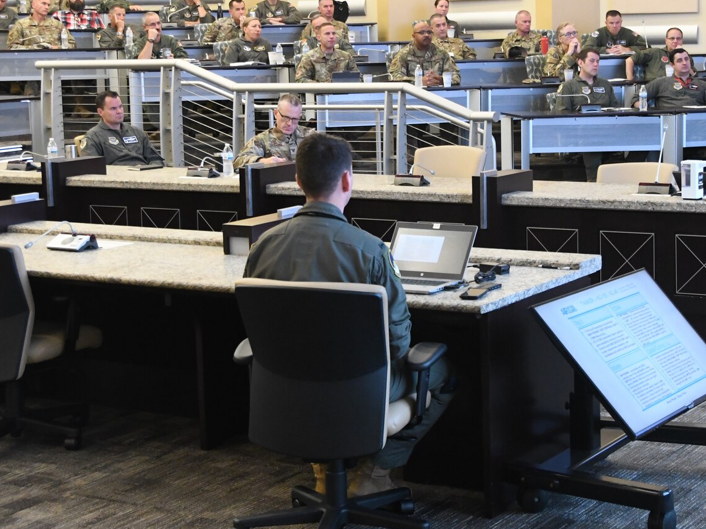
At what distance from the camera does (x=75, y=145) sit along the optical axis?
27.4 feet

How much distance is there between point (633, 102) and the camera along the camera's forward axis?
1096 centimetres

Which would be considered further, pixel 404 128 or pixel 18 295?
pixel 404 128

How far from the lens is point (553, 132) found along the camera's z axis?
9616 mm

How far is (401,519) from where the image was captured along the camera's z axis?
11.3 ft

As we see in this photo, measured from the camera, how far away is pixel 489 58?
13246 millimetres

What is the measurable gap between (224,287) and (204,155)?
5742 millimetres

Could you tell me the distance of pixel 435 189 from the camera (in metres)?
6.06

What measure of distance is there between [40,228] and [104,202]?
5.55 ft

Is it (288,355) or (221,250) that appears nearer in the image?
(288,355)

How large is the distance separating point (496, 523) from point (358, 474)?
0.45m

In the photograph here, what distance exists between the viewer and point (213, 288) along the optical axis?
13.0 feet

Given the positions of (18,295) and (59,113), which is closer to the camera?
(18,295)

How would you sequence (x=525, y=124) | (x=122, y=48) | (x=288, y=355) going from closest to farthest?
(x=288, y=355), (x=525, y=124), (x=122, y=48)

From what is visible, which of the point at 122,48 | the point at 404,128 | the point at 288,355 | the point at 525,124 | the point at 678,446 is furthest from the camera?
the point at 122,48

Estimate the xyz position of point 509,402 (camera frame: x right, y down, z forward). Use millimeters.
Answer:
(485, 426, 3699)

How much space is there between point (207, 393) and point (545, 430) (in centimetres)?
127

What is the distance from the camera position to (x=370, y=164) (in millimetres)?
10029

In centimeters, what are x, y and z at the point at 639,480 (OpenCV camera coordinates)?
(94, 71, 391)

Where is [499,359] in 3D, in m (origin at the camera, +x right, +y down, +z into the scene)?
(0.45, 0.29, 3.64)

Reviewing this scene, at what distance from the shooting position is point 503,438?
369 cm

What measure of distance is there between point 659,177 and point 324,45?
5.36 metres

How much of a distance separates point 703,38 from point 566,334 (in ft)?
35.7
